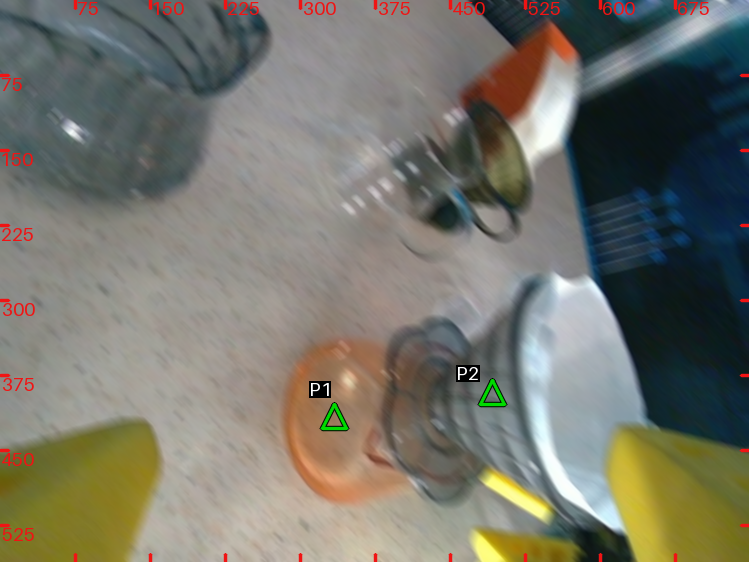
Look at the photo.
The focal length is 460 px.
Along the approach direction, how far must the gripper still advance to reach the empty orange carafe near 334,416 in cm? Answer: About 16.5 cm
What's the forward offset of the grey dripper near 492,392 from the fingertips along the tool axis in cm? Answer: About 7.2 cm
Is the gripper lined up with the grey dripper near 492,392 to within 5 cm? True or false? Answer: False
